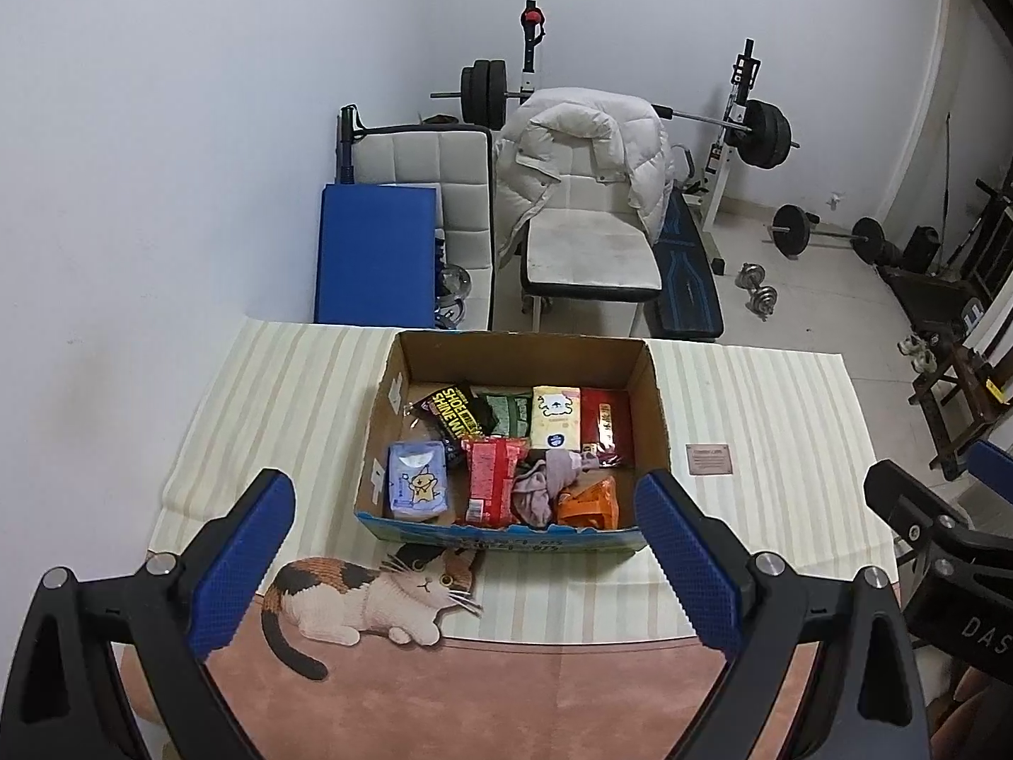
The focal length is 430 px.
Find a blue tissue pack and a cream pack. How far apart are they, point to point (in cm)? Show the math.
Blue tissue pack: at (414, 480), depth: about 49.8 cm
Cream pack: at (556, 418), depth: about 52.5 cm
Offset across the image: about 18.7 cm
Depth offset = 52.5 - 49.8 = 2.7 cm
Straight-line distance = sqrt(offset across the image^2 + depth offset^2) = sqrt(18.7^2 + 2.7^2) = 18.9 cm
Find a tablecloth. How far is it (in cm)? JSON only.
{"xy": [289, 388], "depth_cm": 63.2}
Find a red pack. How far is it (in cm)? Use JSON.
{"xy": [493, 480], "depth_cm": 47.9}
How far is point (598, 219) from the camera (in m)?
1.366
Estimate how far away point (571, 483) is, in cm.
51.4
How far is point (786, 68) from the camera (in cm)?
136.7
